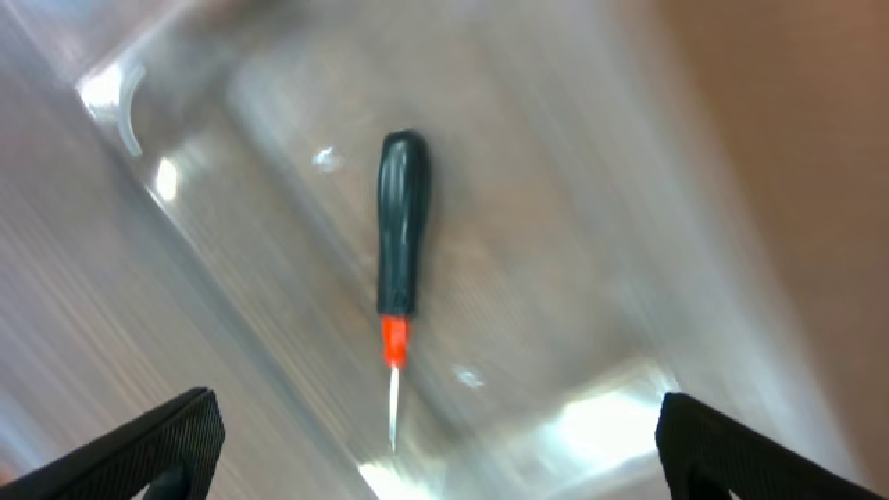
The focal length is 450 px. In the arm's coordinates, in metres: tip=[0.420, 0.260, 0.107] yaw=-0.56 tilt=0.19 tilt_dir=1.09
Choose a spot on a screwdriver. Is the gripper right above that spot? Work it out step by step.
Screwdriver: pixel (406, 172)
Where the gripper would land: (445, 267)
Gap right in the picture ~ -0.016 m
Gap up in the picture ~ 0.042 m
Picture right, in the arm's axes = (cos(yaw), sin(yaw)) = (cos(-0.56), sin(-0.56)) = (0.847, -0.531)
Picture up, in the arm's axes = (-sin(yaw), cos(yaw)) = (0.531, 0.847)
Move = gap right * picture right + gap up * picture up = -0.016 * (0.847, -0.531) + 0.042 * (0.531, 0.847) = (0.009, 0.044) m
Target = tip + move = (0.420, 0.260) + (0.009, 0.044) = (0.429, 0.304) m
Distance to move = sqrt(0.009**2 + 0.044**2) = 0.045 m
Lined up (within 0.02 m)? 0.045 >= 0.02, so no
